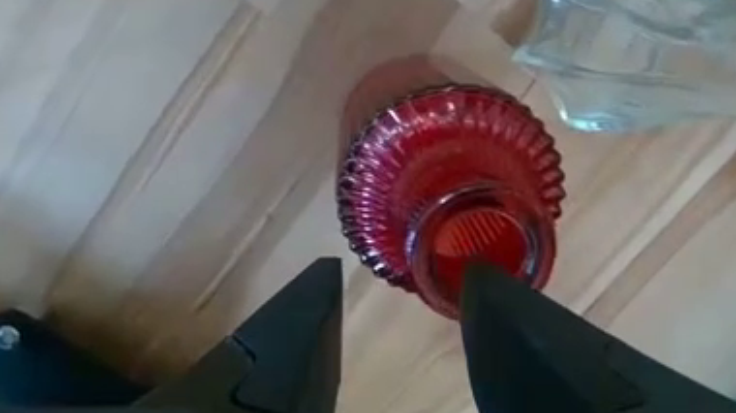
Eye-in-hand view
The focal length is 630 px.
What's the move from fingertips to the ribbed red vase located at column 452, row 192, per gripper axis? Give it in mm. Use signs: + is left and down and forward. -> -10, -10, 21
